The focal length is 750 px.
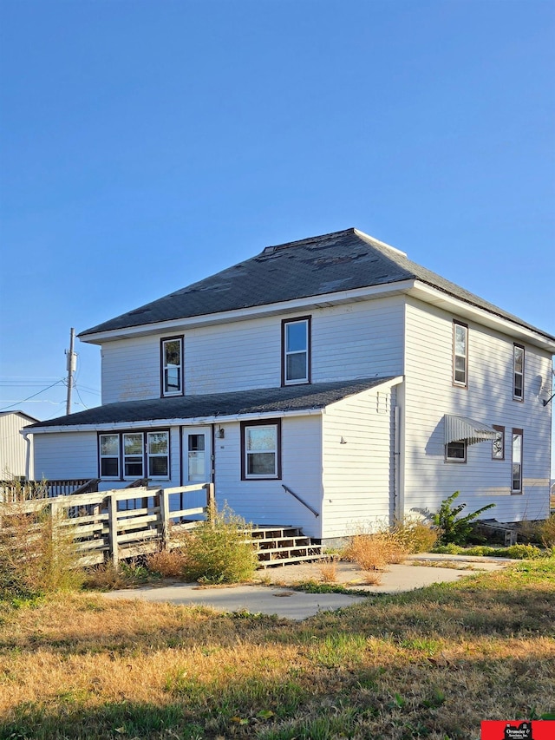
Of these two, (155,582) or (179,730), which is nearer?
(179,730)

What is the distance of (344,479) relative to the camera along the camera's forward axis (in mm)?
17375

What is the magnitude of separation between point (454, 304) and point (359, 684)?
599 inches

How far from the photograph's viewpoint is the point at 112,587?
1152cm

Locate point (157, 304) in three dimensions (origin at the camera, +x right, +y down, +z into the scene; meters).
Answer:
(-4.02, -2.20, 24.95)

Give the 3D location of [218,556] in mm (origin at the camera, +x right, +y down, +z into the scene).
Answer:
(-989, 3103, 12422)

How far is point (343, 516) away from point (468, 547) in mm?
3689

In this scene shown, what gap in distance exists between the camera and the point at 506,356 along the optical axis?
2406 centimetres

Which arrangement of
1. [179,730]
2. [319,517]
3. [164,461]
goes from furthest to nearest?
[164,461], [319,517], [179,730]

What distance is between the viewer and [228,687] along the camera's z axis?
5934 millimetres

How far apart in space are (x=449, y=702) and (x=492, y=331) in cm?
1880

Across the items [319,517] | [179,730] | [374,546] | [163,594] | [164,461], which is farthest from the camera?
[164,461]

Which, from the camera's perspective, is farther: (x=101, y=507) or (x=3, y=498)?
(x=101, y=507)

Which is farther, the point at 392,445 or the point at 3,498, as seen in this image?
the point at 392,445

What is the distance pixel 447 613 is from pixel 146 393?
16.3 meters

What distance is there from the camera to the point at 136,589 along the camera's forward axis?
11555 millimetres

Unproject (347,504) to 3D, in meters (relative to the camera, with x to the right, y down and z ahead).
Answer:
(1.63, 3.13, 17.39)

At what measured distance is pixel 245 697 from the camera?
18.7 feet

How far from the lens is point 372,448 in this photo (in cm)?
1816

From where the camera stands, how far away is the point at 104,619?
8727 mm

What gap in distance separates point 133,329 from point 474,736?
1973 centimetres

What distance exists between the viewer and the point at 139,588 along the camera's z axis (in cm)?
1165

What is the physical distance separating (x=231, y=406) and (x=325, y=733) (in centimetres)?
1433
